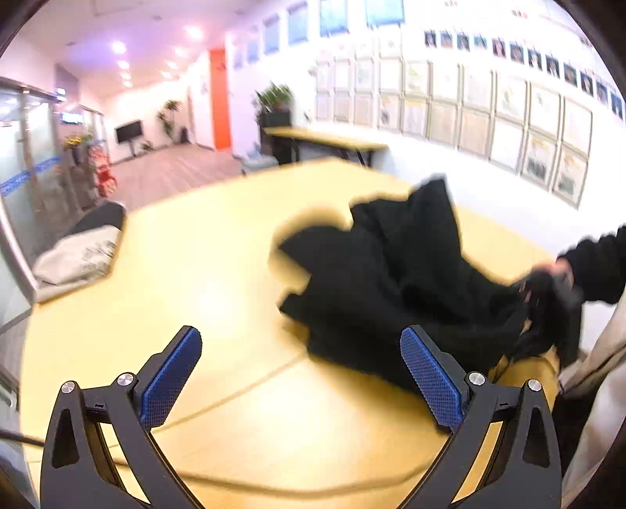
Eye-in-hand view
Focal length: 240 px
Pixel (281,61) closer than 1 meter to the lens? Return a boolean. False
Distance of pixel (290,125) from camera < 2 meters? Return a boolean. False
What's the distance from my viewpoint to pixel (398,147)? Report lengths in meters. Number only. 1.77
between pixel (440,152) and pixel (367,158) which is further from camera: pixel (367,158)
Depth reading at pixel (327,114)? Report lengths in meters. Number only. 2.27
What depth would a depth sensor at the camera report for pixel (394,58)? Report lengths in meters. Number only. 1.37
